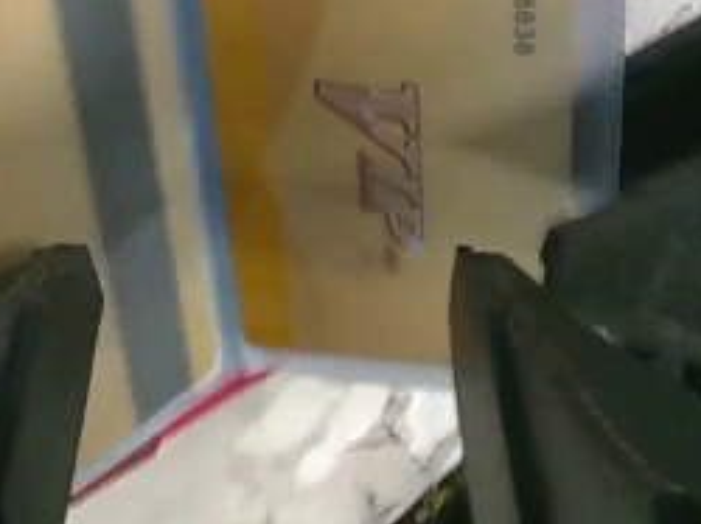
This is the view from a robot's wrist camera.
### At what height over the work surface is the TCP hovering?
I'd estimate 34 millimetres.

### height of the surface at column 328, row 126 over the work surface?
Its height is 24 millimetres.

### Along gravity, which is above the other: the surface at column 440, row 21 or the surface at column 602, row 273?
The surface at column 602, row 273 is higher.

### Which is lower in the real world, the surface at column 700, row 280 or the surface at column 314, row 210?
It's the surface at column 314, row 210.

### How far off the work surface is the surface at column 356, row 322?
It's 26 millimetres up.

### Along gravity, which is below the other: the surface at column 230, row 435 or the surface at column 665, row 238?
The surface at column 230, row 435 is lower.

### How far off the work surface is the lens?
It's 133 millimetres up.

